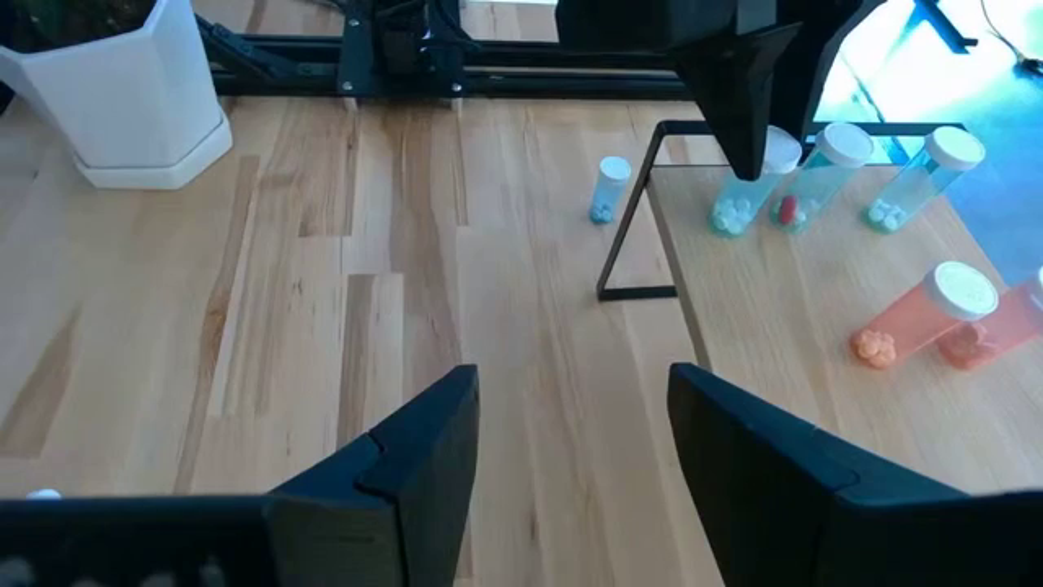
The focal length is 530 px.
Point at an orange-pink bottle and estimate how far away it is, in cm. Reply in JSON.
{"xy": [954, 299], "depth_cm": 21.5}
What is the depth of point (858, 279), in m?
0.30
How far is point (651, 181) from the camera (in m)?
0.32
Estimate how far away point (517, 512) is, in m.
0.35
